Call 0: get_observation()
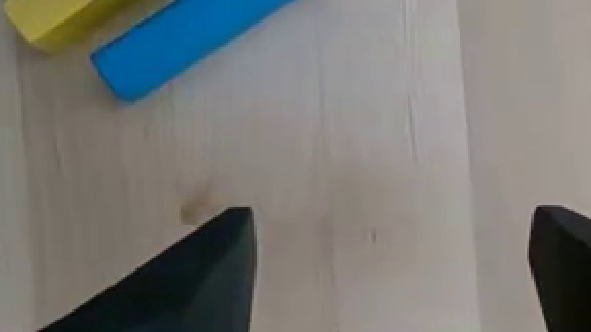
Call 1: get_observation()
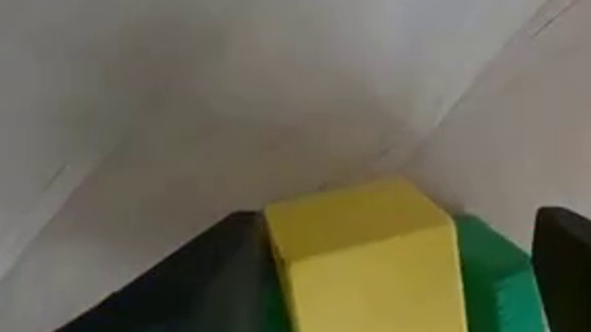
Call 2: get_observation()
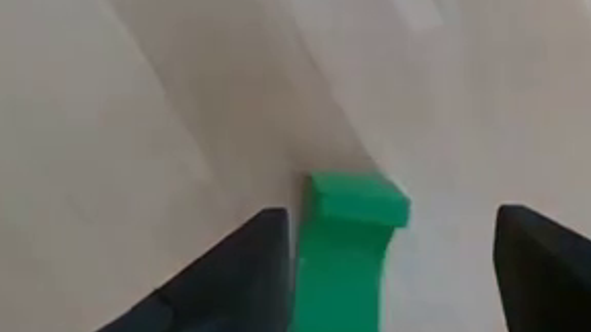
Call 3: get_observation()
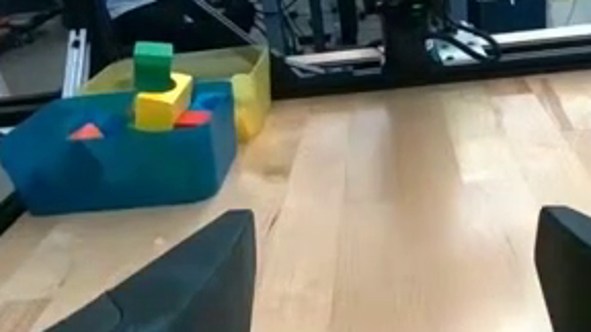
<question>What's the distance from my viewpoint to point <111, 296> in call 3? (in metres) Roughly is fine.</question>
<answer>The camera depth at point <111, 296> in call 3 is 0.08 m.</answer>
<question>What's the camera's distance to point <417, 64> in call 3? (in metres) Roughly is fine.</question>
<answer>Judging by eye, point <417, 64> in call 3 is 0.70 m from the camera.</answer>
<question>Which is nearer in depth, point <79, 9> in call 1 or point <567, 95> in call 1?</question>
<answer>In the comparison between point <79, 9> in call 1 and point <567, 95> in call 1, the closer to the camera is point <79, 9> in call 1.</answer>
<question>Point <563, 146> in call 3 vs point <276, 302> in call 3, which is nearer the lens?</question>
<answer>Between point <563, 146> in call 3 and point <276, 302> in call 3, the one that comes first in depth is point <276, 302> in call 3.</answer>
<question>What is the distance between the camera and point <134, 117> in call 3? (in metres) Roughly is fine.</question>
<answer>The estimated depth of point <134, 117> in call 3 from the camera is 0.51 m.</answer>
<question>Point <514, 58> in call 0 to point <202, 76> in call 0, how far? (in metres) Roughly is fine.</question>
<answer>Point <514, 58> in call 0 and point <202, 76> in call 0 sit about 0.10 m from each other.</answer>
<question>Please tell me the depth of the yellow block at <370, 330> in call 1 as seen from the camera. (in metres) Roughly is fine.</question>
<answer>Seen from the camera, the yellow block at <370, 330> in call 1 lies at a depth of 0.11 m.</answer>
